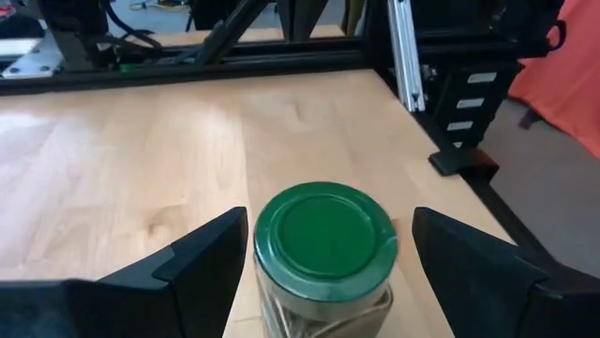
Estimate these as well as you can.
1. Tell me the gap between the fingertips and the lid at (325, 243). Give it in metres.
around 0.019 metres
